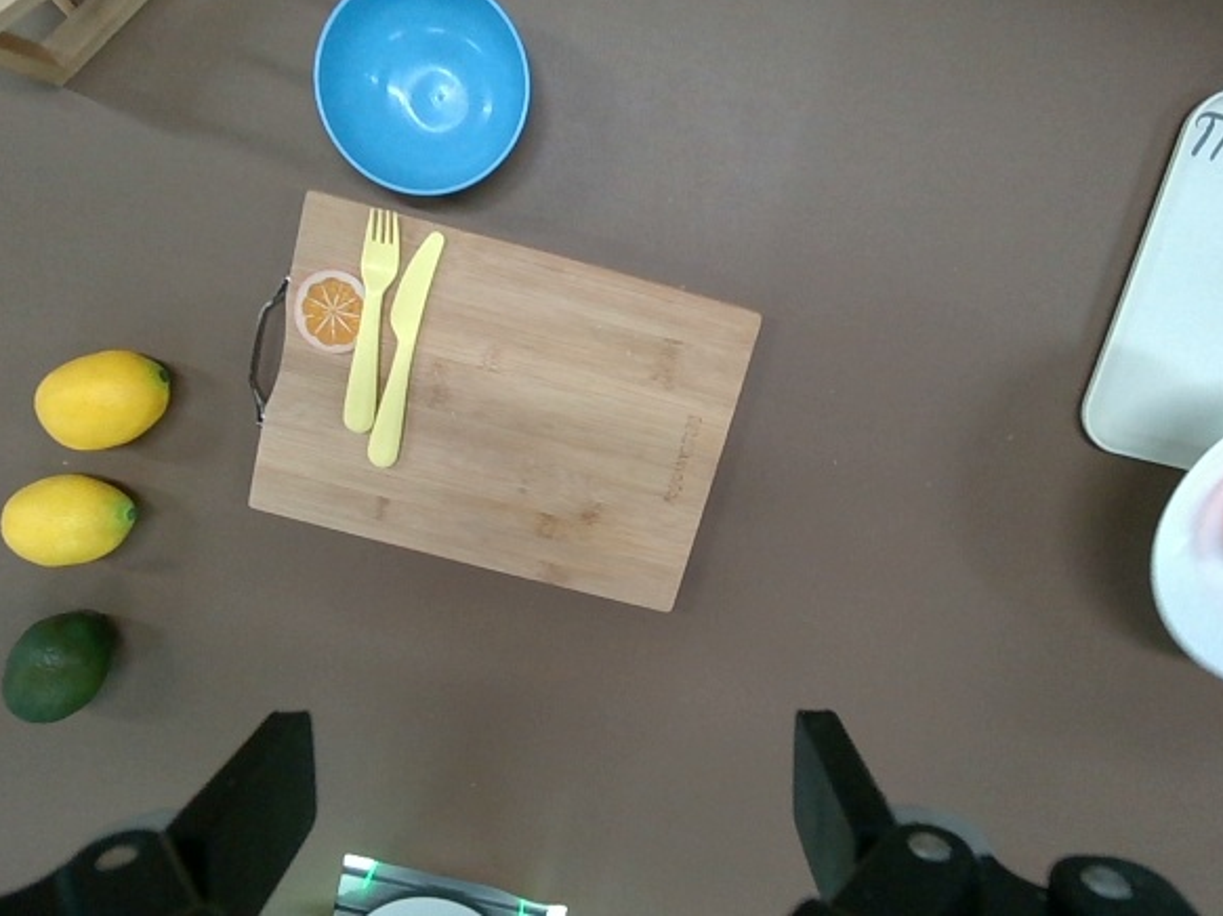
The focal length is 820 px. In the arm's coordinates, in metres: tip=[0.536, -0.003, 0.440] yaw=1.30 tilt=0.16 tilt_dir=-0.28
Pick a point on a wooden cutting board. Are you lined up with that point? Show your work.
Wooden cutting board: at (574, 389)
Where the gripper would land: (593, 360)
Offset right in the picture: about -0.014 m
Offset up in the picture: about -0.021 m
Picture right, in the arm's axes = (cos(yaw), sin(yaw)) = (cos(1.30), sin(1.30)) = (0.267, 0.964)
Picture up, in the arm's axes = (-sin(yaw), cos(yaw)) = (-0.964, 0.267)
Move = offset right * picture right + offset up * picture up = -0.014 * (0.267, 0.964) + (-0.021) * (-0.964, 0.267) = (0.017, -0.019) m
Target = tip + move = (0.536, -0.003) + (0.017, -0.019) = (0.553, -0.022) m
Length of the move = sqrt(0.017^2 + (-0.019)^2) = 0.025 m
Lined up (within 0.02 m)? 0.025 >= 0.02, so no
